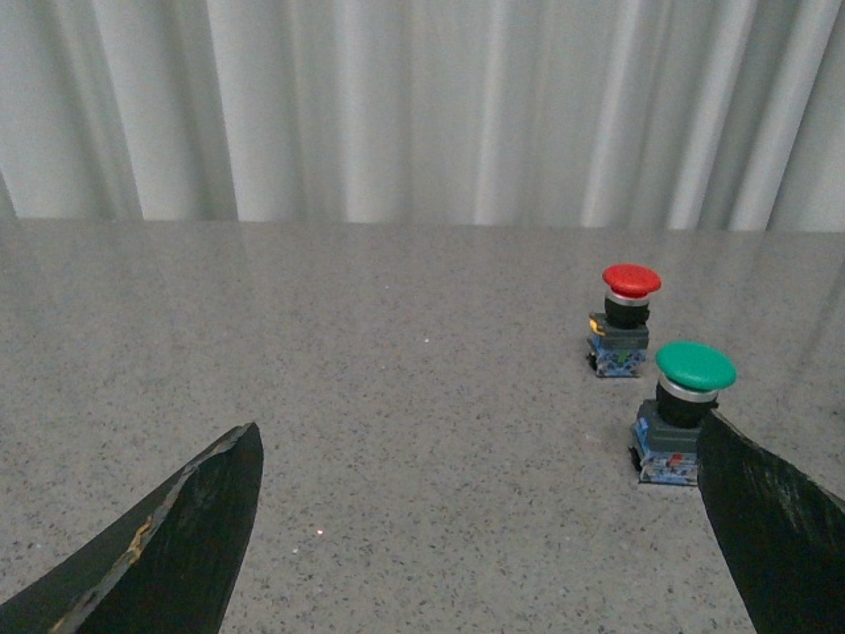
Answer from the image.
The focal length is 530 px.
Input: The green switch seen at x=681, y=412: nearer than 50 cm to the end effector's fingertips? Reply YES or NO.
Output: YES
